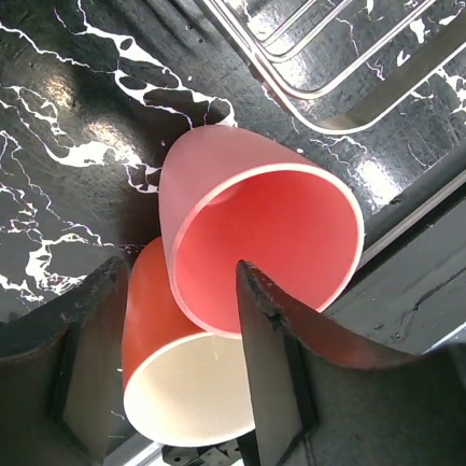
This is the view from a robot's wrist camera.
Q: To place a caption next to the cup at pixel (x=263, y=229) outside the gap between the cup at pixel (x=263, y=229) and the gripper, should it sit to the left or right of the cup at pixel (x=263, y=229)? Return JSON.
A: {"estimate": "right"}
Q: Seen from the wrist camera, if the cup at pixel (x=263, y=229) were carried over to a box held by the gripper, which way would the cup at pixel (x=263, y=229) move, left or right? Return JSON.
A: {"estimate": "left"}
Q: Which of the cup at pixel (x=263, y=229) or the mug at pixel (x=187, y=381) has the larger y coordinate if y increases downward in the image? Return JSON.
A: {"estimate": "the mug"}
Q: In a Cartesian frame with y pointing up over the image, would subtracting the y of the cup at pixel (x=263, y=229) from the y of the mug at pixel (x=187, y=381) give a negative or positive number? Return JSON.
A: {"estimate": "negative"}
